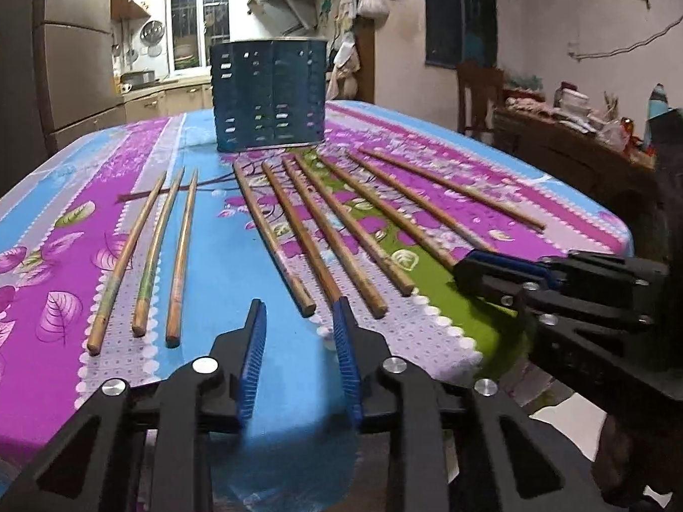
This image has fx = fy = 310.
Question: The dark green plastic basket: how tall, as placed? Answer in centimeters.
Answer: 12.9

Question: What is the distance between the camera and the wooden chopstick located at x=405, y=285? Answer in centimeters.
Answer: 15.0

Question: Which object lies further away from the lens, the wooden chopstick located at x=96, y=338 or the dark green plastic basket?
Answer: dark green plastic basket

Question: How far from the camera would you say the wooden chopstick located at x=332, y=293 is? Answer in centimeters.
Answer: 14.7

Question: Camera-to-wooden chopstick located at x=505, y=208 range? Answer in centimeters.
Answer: 22.3

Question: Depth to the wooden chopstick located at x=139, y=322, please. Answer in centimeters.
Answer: 12.8

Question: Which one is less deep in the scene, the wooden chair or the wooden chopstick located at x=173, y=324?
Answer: wooden chopstick

